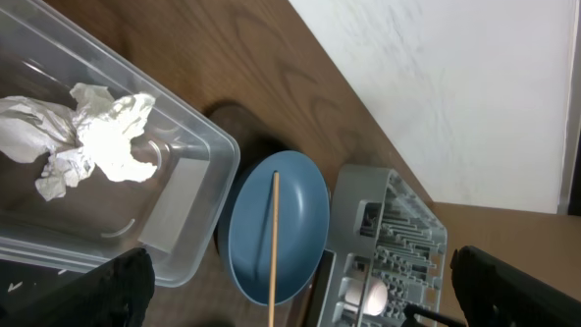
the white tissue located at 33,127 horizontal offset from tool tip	Left by 188 mm
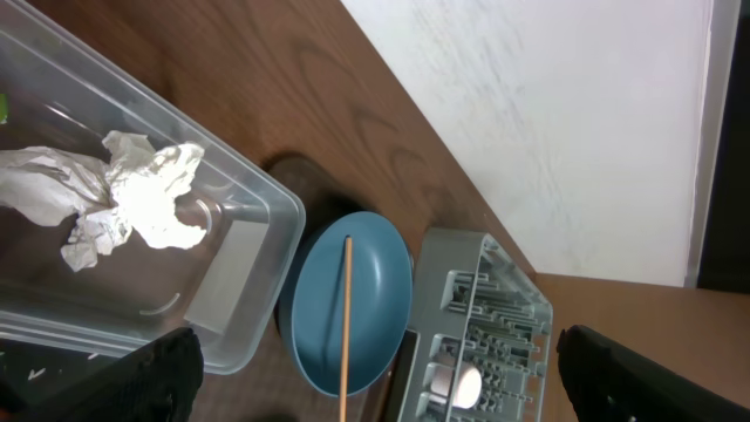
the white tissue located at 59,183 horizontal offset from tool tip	Left by 188 mm
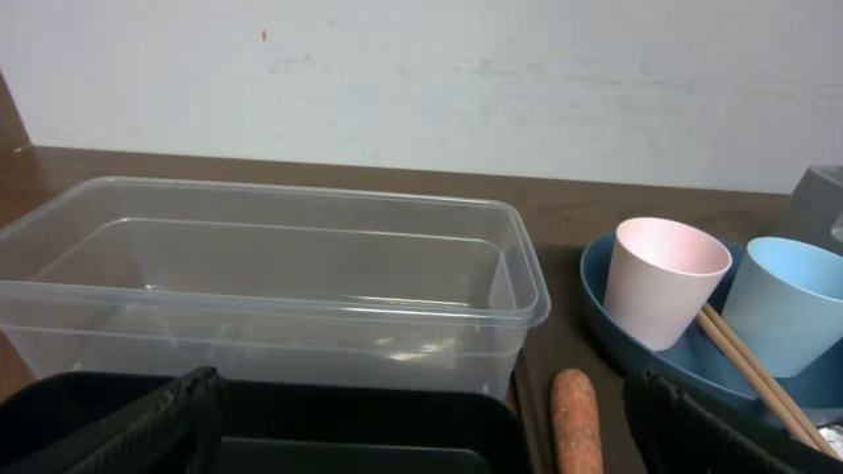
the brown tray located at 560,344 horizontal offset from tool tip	Right by 106 mm
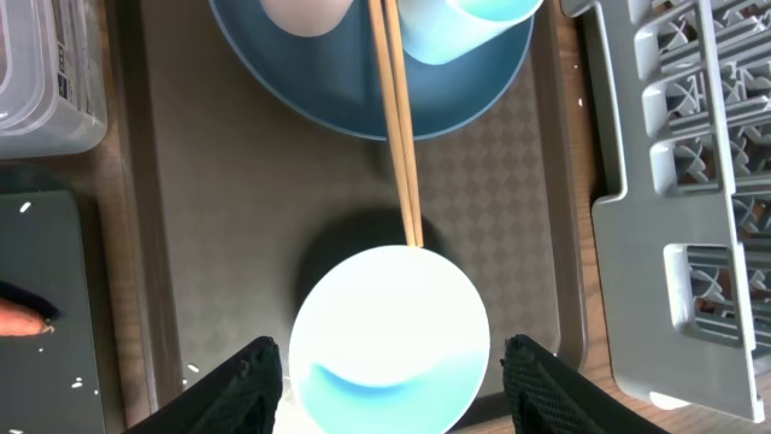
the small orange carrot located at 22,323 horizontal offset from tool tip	Left by 191 mm
